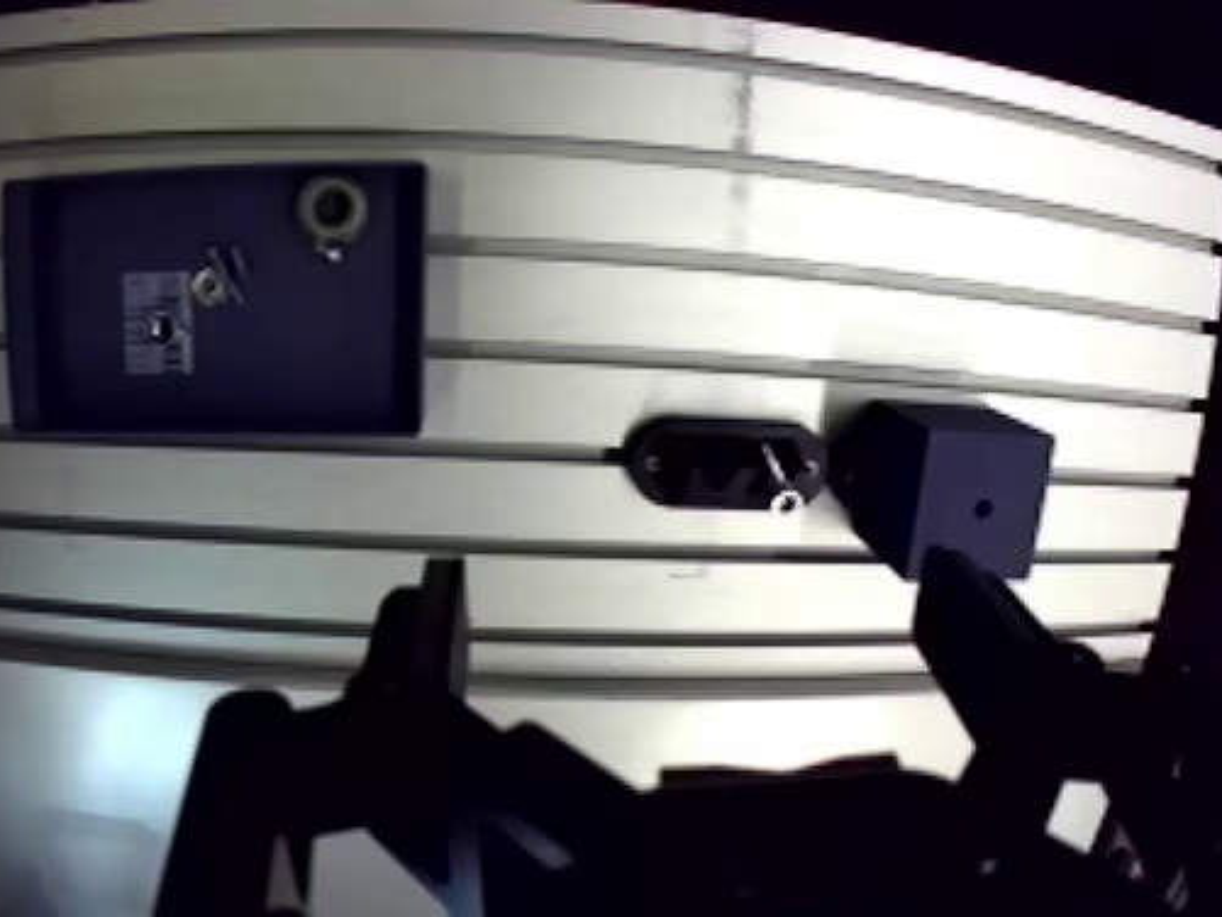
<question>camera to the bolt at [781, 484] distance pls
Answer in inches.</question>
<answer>17.8 in</answer>
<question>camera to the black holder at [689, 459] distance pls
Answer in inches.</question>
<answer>17.8 in</answer>
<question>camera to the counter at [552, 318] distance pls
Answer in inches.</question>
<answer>17.6 in</answer>
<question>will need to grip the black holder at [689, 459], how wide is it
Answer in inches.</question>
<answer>1.8 in</answer>
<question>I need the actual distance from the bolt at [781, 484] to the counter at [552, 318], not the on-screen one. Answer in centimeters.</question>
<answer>13.9 cm</answer>
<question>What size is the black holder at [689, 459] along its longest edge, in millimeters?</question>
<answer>107 mm</answer>
